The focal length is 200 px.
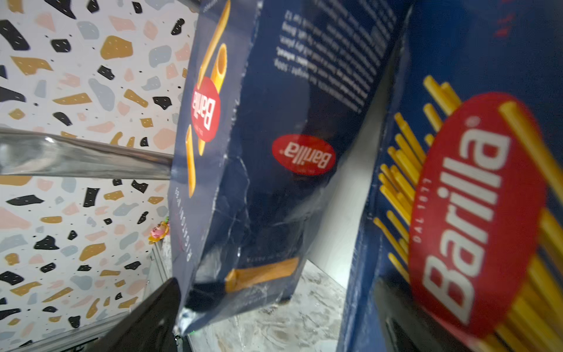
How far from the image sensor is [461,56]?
0.074m

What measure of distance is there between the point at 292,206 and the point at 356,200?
58 millimetres

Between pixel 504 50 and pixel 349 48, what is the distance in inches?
1.97

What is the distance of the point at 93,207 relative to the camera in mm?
513

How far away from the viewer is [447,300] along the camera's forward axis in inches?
2.86

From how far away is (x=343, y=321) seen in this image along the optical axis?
112mm

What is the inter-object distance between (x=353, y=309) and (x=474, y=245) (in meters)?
0.064

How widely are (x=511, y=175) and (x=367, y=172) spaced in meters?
0.068

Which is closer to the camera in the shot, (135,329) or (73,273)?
(135,329)

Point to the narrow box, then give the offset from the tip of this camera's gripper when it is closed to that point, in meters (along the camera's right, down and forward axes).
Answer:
(472, 198), offset (0.068, -0.043, -0.026)

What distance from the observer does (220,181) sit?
0.265 ft

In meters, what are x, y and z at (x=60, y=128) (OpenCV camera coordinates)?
(-0.464, -0.091, 0.422)

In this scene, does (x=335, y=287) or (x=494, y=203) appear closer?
(x=494, y=203)

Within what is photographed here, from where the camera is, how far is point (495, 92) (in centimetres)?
6.6

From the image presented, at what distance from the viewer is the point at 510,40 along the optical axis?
0.215 feet

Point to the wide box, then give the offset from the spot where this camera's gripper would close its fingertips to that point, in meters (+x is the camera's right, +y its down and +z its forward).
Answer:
(259,152), offset (-0.008, -0.059, -0.015)

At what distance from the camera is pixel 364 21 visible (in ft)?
0.254

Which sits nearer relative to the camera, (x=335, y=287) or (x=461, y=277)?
(x=461, y=277)

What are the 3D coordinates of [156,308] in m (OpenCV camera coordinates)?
(-0.047, 0.048, 0.077)
